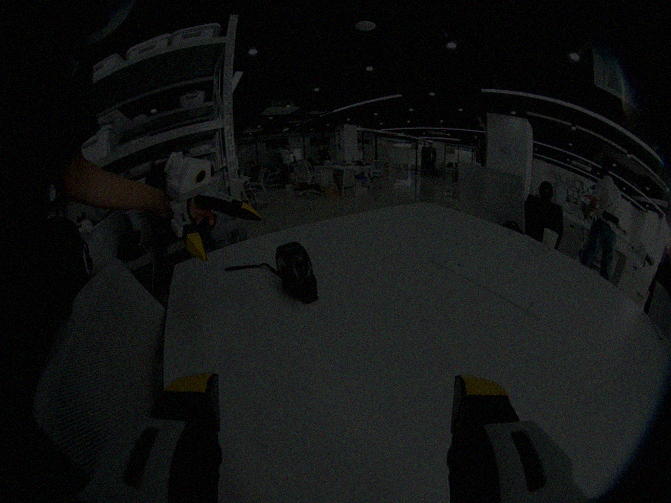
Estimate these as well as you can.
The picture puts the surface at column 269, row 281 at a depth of 429 mm.
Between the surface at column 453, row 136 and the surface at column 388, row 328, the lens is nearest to the surface at column 388, row 328.
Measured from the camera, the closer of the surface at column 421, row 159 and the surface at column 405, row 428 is the surface at column 405, row 428.
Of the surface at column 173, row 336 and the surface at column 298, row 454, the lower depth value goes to the surface at column 298, row 454.
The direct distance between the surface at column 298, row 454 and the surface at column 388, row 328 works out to 203 mm.
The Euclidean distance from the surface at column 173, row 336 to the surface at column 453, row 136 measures 6065 mm.
